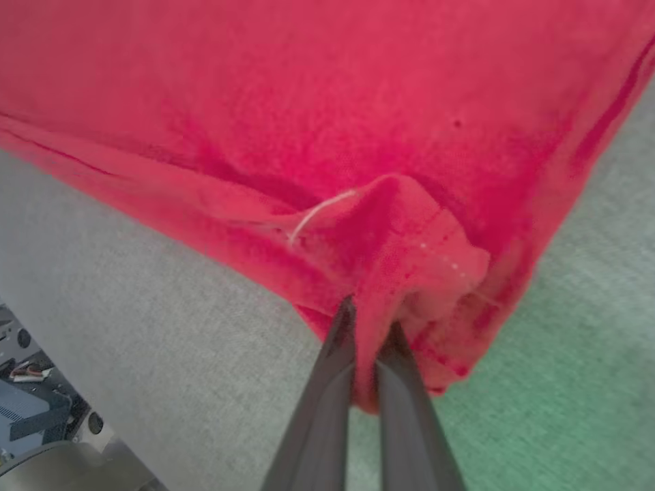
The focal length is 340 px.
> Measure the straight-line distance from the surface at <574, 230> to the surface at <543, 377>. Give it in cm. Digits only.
4
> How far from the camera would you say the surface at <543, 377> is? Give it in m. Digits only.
0.09
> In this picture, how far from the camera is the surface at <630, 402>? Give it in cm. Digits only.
8
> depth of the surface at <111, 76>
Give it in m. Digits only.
0.13
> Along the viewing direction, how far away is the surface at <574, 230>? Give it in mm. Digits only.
87
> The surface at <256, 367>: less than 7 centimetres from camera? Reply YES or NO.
NO
